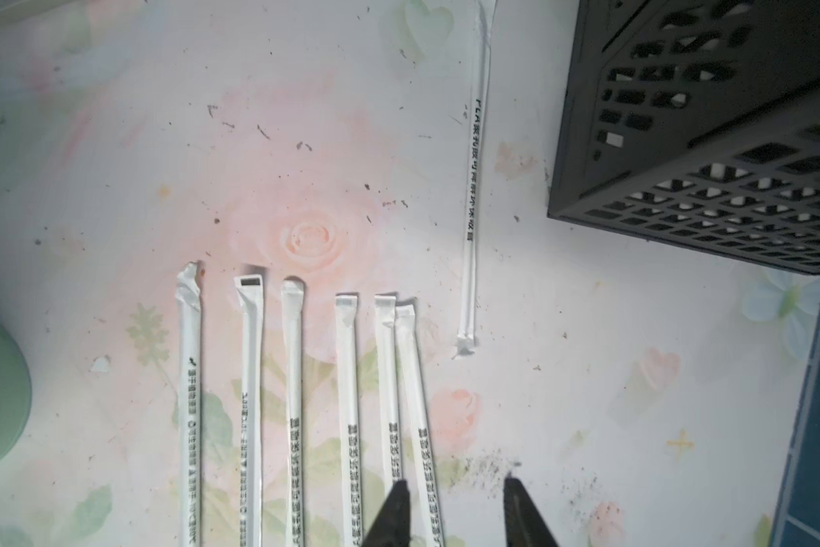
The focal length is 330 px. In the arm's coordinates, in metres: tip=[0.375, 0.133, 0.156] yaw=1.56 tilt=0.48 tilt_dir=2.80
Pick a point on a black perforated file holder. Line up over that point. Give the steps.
Black perforated file holder: pixel (736, 137)
Spot straight below the gripper: (417, 378)
Gap right in the picture ≈ 0.105 m
Gap up in the picture ≈ 0.107 m
Picture right, in the arm's axes = (cos(yaw), sin(yaw)) = (cos(1.56), sin(1.56)) = (0.011, 1.000)
Picture up, in the arm's axes = (-sin(yaw), cos(yaw)) = (-1.000, 0.011)
Move = gap right × picture right + gap up × picture up = 0.105 × (0.011, 1.000) + 0.107 × (-1.000, 0.011) = (-0.106, 0.106) m
New position = tip + move = (0.375, 0.133) + (-0.106, 0.106) = (0.269, 0.239) m
Length of the move = √((-0.106)² + 0.106²) = 0.150 m
Lined up before the move (within 0.02 m)? 0.150 ≥ 0.02, so no
